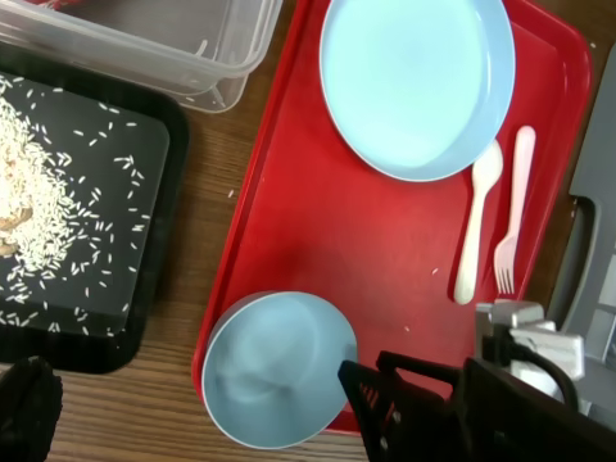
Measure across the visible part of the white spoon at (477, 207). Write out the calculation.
True size: about 15.0 cm
Opposite edges: (457, 301), (493, 141)
Size in the image = sqrt((493 - 457)^2 + (301 - 141)^2) = 164 px
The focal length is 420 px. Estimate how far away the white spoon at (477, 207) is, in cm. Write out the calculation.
Depth = focal length * true size / size in the image = 420 * 15.0 / 164 = 38.4 cm
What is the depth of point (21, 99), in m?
0.27
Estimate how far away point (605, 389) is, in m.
0.36
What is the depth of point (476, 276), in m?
0.40
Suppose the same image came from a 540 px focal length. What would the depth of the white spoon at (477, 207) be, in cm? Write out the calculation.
Depth = focal length * true size / size in the image = 540 * 15.0 / 164 = 49.4 cm
